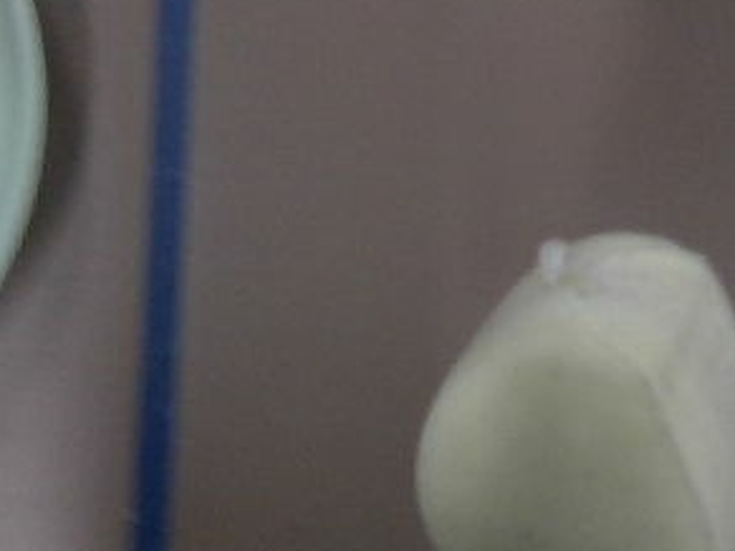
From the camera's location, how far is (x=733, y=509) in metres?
0.148

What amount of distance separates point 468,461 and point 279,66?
0.184 meters

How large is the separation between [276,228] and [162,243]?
1.18 inches

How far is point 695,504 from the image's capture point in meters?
0.144

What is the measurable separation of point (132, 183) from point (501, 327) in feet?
0.601

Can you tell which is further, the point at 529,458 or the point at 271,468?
the point at 271,468

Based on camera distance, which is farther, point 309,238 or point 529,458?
point 309,238

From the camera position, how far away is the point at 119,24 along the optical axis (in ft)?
1.040

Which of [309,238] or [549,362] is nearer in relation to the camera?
[549,362]

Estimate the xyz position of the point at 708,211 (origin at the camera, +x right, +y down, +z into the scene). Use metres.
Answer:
(0.099, -0.019, 0.331)

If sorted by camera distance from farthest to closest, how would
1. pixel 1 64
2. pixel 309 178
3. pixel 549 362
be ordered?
pixel 309 178 > pixel 1 64 > pixel 549 362

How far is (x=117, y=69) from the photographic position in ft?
1.044

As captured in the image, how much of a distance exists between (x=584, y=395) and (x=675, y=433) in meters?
0.012

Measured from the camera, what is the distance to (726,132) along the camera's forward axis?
12.95 inches

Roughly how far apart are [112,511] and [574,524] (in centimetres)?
20.7

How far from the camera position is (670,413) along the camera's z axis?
0.145 metres

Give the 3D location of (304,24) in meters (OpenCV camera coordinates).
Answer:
(-0.017, -0.068, 0.319)

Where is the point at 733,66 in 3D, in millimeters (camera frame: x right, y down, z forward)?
(106, -60, 327)

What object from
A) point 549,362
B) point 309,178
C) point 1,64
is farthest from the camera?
point 309,178

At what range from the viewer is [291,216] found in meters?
0.325

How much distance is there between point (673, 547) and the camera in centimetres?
14.4

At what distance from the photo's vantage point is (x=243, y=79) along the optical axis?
1.050 ft

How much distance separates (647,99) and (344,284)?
3.97 inches
